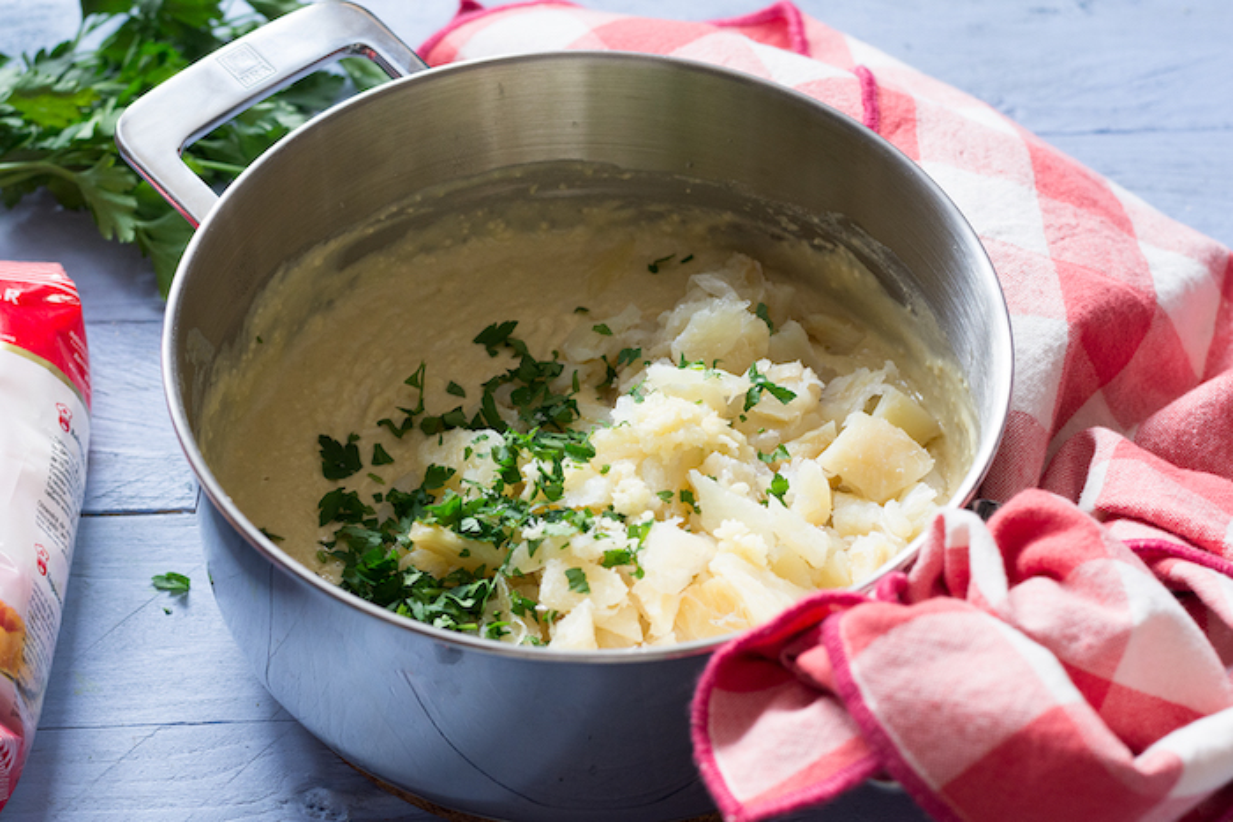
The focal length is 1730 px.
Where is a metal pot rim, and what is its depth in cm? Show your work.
Location: (451, 636)
Edge pixels: (177, 432), (980, 249)
Span in pixels = sqrt((980 - 177)^2 + (432 - 249)^2) = 824 px
Actual span ≈ 23.0 cm
Depth = focal length * actual span / span in pixels = 1730 * 23.0 / 824 = 48.3 cm
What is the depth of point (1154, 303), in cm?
61.8
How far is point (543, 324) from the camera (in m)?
0.663
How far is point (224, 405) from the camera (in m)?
0.587
